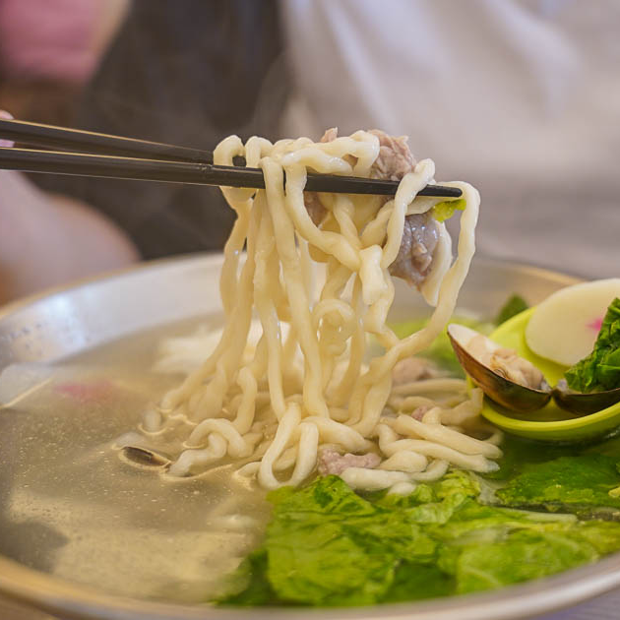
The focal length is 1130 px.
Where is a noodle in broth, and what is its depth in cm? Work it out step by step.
Location: (326, 332)
Edges: (308, 476), (329, 134)
Span in pixels = √((329 − 308)² + (476 − 134)²) = 343 px
Physical span ≈ 9.6 cm
Depth = focal length × physical span ÷ span in pixels = 1130 × 9.6 ÷ 343 = 31.6 cm
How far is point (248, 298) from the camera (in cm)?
32.9
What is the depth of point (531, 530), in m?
0.264
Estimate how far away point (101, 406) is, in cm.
33.3
